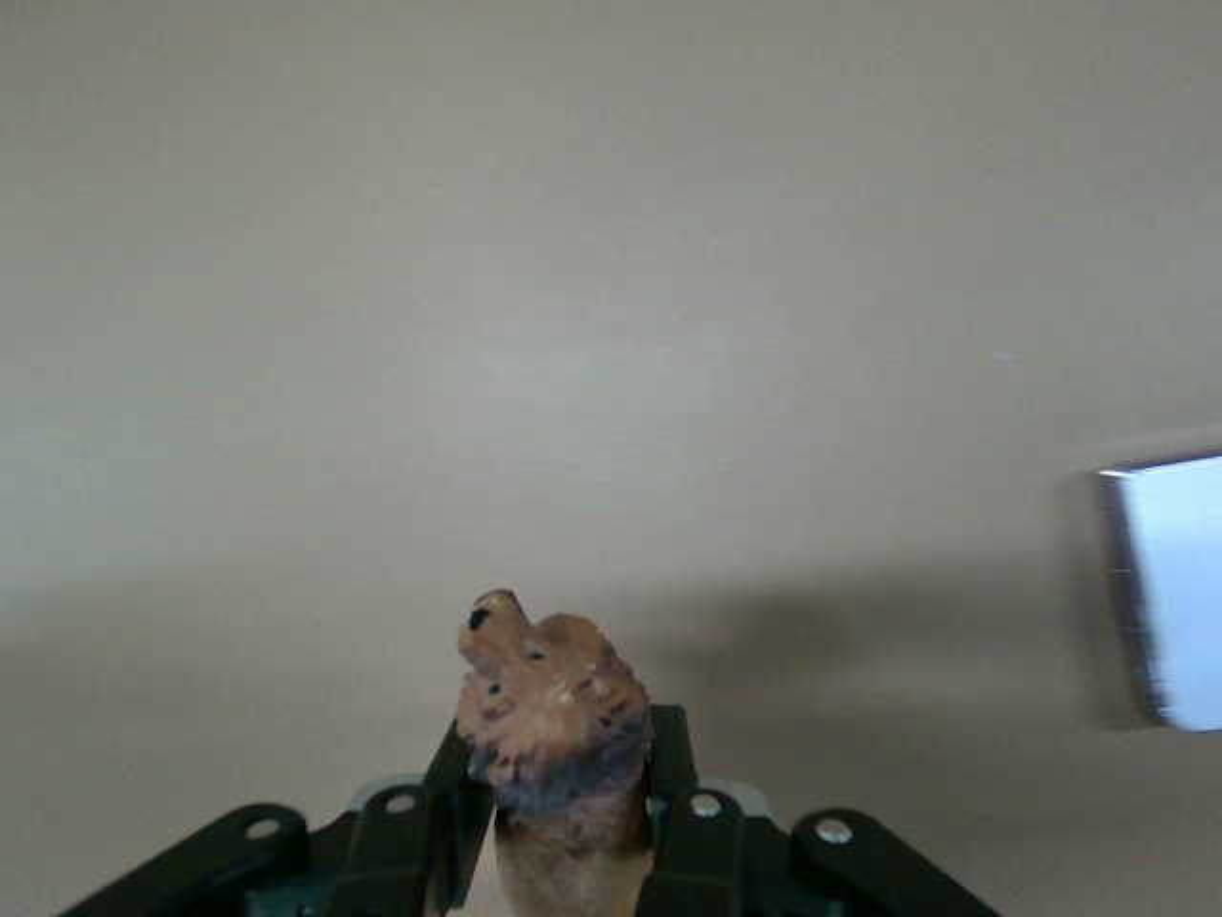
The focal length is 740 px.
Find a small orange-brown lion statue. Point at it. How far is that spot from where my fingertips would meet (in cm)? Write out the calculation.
Where the fingertips would meet: at (570, 746), depth ≈ 16.4 cm
Small orange-brown lion statue: at (550, 734), depth ≈ 12.7 cm
Forward = object depth − fingertip depth = 12.7 − 16.4 = -3.7 cm
Right of the fingertips ≈ -0.1 cm
Down from the fingertips ≈ -1.6 cm
Distance = √(forward² + right² + down²) = √((-3.7)² + (-0.1)² + (-1.6)²) = 4.0 cm
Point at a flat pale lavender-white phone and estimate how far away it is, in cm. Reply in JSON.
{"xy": [1165, 591], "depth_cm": 23.9}
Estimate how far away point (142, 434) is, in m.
0.294
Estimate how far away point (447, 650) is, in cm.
27.7
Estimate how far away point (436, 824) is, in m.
0.115
